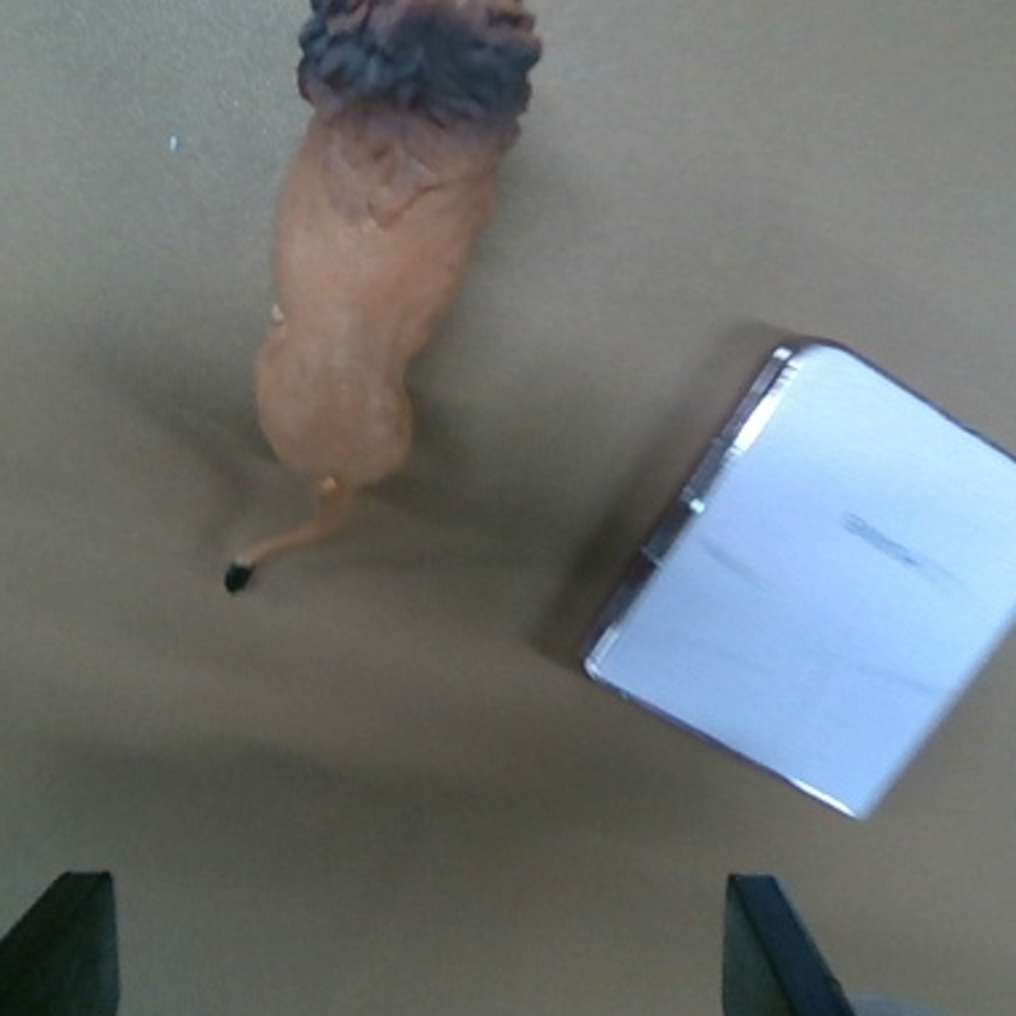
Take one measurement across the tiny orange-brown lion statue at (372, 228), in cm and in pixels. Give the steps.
Real span ≈ 3.0 cm
Opposite edges: (278, 216), (471, 241)
Span in pixels = √((471 − 278)² + (241 − 216)²) = 195 px
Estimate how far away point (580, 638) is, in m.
0.232
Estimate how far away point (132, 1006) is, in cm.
24.8
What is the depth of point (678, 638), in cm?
22.1
